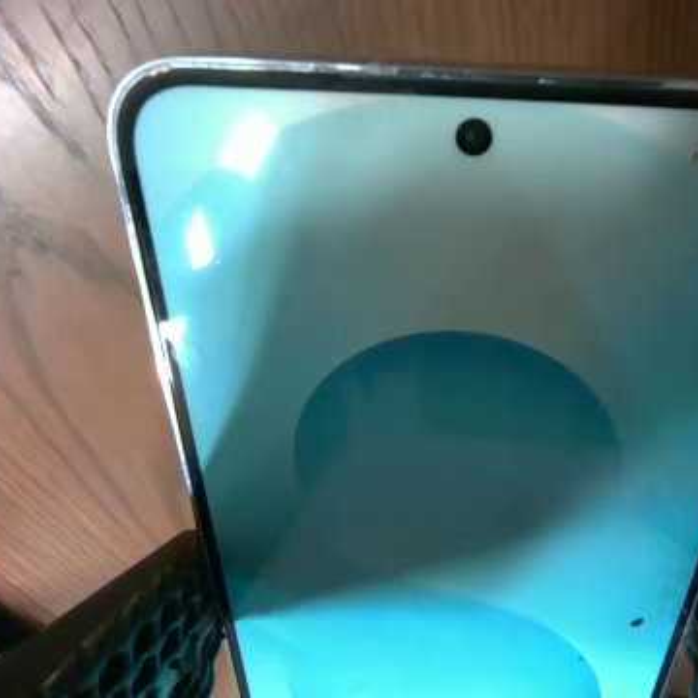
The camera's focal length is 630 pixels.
* **horizontal and vertical end effector correction for the small rectangular smartphone at (x=475, y=262) (millimeters; use signs: + is right and up):** 4, 51
